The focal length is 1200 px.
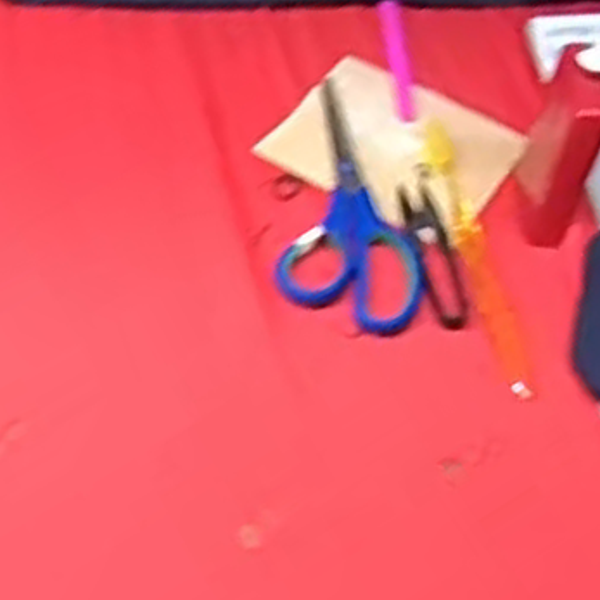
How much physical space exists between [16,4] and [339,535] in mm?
396

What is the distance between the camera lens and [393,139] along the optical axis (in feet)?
2.32

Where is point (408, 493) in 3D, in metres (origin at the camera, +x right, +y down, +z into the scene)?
(0.050, 0.090, 0.574)

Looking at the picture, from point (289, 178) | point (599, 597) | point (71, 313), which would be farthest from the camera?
point (289, 178)

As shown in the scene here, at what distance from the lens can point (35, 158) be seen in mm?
658

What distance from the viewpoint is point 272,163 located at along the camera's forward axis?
686mm

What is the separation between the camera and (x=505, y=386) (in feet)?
1.98

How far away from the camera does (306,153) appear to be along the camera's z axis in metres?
0.69

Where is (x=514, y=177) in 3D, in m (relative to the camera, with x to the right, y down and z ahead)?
(0.119, -0.069, 0.683)

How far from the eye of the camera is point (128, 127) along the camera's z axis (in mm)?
682

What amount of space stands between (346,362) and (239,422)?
0.06 metres

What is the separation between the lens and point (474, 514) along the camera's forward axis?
56.8 cm

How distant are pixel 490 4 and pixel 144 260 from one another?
1.017 feet

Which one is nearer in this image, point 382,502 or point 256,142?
point 382,502

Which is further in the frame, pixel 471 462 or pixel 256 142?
pixel 256 142

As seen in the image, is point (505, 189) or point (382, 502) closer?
point (382, 502)

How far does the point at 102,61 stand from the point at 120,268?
0.516 feet

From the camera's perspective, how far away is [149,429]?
579 mm

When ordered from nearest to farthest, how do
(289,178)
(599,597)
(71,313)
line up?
(599,597) → (71,313) → (289,178)

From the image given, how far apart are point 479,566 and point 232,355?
152mm

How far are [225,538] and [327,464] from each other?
0.06 metres

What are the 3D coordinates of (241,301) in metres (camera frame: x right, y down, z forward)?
(-0.031, 0.001, 0.620)

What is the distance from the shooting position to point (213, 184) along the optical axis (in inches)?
26.19
